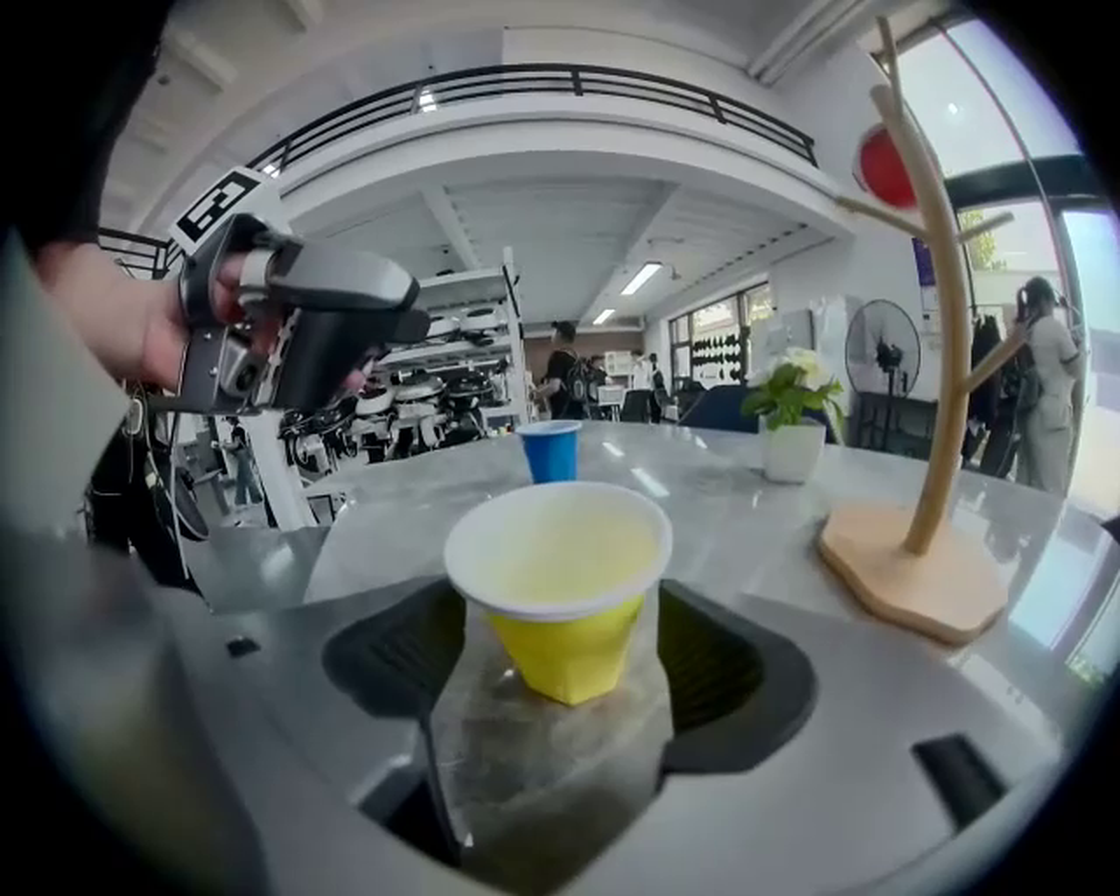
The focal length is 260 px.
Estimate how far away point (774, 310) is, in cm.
247.0
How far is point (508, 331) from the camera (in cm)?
151.5
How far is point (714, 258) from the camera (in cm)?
307.4
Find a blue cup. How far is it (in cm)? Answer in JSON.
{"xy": [550, 440], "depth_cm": 26.5}
